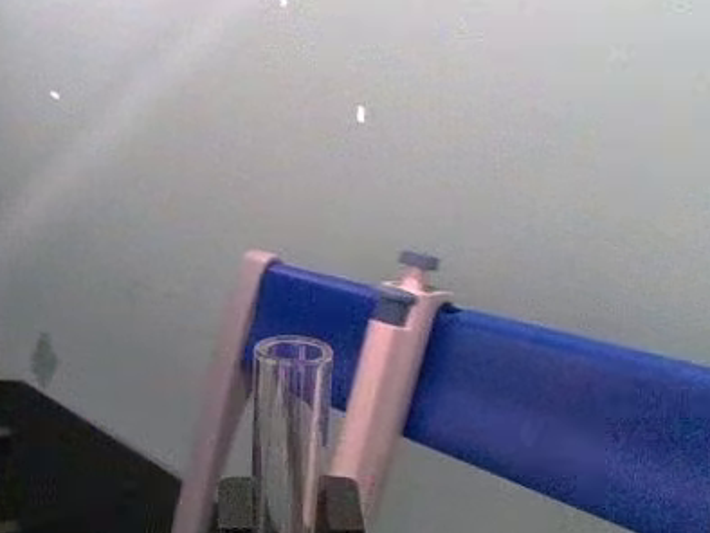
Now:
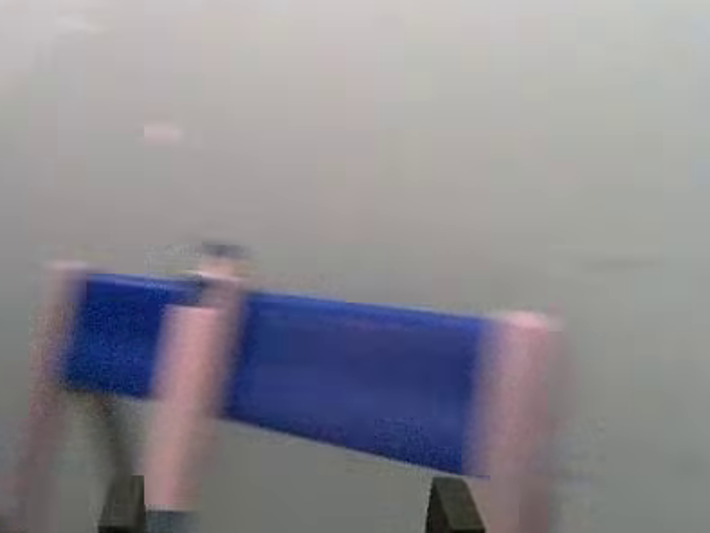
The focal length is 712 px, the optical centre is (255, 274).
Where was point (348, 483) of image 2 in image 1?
[541, 511]
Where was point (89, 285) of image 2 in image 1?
[273, 276]
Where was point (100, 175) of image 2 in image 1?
[290, 153]
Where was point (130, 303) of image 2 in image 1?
[313, 299]
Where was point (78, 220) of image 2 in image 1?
[266, 198]
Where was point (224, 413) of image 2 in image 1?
[405, 432]
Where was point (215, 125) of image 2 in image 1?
[417, 105]
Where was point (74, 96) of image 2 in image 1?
[269, 69]
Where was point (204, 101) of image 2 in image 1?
[406, 79]
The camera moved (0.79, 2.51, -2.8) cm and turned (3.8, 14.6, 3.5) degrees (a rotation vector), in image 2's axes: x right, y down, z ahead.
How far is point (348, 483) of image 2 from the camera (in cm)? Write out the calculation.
Same point in image 1: (541, 511)
Lens distortion: small
Corrected for the turn = (541, 511) rotated by (-3.8, -14.6, -3.5) degrees = (364, 535)
Disparity in y = 535 - 483 = 52 px
Pixels from centre = 535 - 274 = 261 px
Depth = (focal length × move down - pixels from centre × move ahead) / disparity = (712 × 2.51 - 261 × (-2.8)) / 52 = (1787.12 - (-730.8)) / 52 = 2517.92 / 52 = 48.4 cm
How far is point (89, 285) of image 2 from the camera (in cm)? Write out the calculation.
Same point in image 1: (273, 276)
Lens distortion: small
Corrected for the turn = (273, 276) rotated by (-3.8, -14.6, -3.5) degrees = (90, 329)
Disparity in y = 329 - 285 = 44 px
Pixels from centre = 329 - 274 = 55 px
Depth = (focal length × move down - pixels from centre × move ahead) / disparity = (712 × 2.51 - 55 × (-2.8)) / 44 = (1787.12 - (-154)) / 44 = 1941.12 / 44 = 44.1 cm
